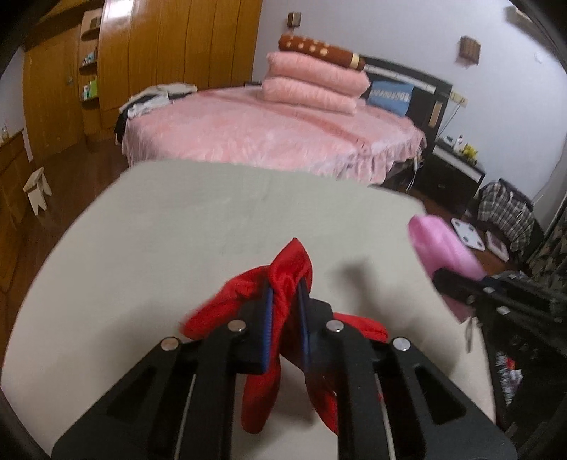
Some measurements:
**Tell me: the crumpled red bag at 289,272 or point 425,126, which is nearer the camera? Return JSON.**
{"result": "crumpled red bag at 289,272"}

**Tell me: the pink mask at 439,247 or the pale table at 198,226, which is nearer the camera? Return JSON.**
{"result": "pink mask"}

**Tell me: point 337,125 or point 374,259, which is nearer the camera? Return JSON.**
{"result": "point 374,259"}

